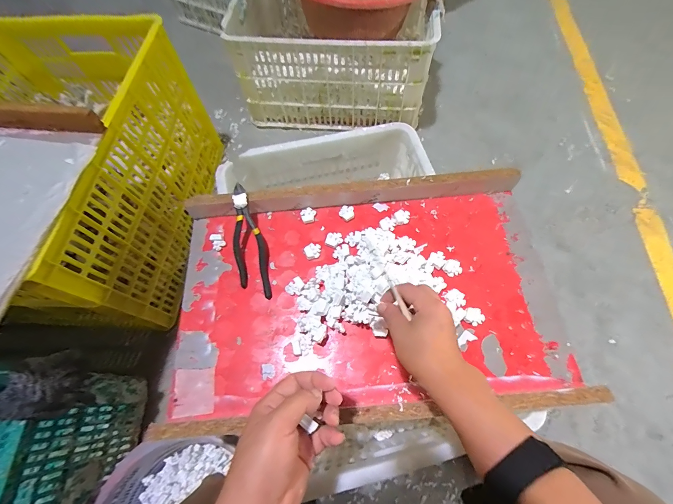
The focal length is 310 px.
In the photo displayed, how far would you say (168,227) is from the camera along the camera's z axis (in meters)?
0.756

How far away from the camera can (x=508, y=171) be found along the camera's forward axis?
537 millimetres

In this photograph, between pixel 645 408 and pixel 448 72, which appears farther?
pixel 448 72

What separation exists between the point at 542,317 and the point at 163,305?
2.649 feet

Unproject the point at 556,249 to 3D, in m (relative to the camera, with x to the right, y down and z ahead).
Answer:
(0.607, -0.008, 0.843)

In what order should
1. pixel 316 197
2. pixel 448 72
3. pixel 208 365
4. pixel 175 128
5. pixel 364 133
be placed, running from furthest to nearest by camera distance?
1. pixel 448 72
2. pixel 175 128
3. pixel 364 133
4. pixel 316 197
5. pixel 208 365

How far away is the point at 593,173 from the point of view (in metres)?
0.940

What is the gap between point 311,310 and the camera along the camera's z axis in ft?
1.571

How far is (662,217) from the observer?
884 millimetres

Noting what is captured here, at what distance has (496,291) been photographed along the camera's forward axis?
494 mm

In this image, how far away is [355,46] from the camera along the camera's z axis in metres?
0.797

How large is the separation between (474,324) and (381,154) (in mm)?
437

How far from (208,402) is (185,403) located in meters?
0.034

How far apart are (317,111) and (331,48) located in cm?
21.7

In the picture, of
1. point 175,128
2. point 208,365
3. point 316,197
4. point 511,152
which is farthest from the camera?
point 511,152

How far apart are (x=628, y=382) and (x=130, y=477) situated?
107.5 centimetres

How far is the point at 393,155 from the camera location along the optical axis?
726mm

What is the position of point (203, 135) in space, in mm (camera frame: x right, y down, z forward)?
(-397, -349, 914)

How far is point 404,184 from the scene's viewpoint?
1.778ft

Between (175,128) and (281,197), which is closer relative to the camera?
(281,197)

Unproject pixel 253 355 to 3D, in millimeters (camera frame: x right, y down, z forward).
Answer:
(-128, 159, 469)

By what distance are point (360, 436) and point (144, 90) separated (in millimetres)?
818

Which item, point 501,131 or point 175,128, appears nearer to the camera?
point 175,128
